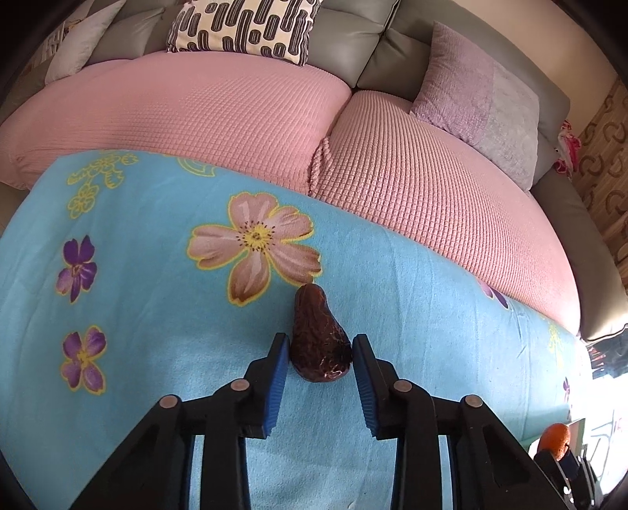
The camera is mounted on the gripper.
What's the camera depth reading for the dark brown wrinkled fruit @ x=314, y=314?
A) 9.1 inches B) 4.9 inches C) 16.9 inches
B
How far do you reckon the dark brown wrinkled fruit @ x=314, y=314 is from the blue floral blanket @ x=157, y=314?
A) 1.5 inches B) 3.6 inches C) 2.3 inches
B
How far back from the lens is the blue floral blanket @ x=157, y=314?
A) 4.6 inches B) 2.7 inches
A
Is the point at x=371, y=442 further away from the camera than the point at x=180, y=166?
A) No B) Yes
A
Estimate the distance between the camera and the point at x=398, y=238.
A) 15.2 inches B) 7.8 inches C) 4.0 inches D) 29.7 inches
B
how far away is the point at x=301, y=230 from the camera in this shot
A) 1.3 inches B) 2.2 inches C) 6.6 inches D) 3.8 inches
C
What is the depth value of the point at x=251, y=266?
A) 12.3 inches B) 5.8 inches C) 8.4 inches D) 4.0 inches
B
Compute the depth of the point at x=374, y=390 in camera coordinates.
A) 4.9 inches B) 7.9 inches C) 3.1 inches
C
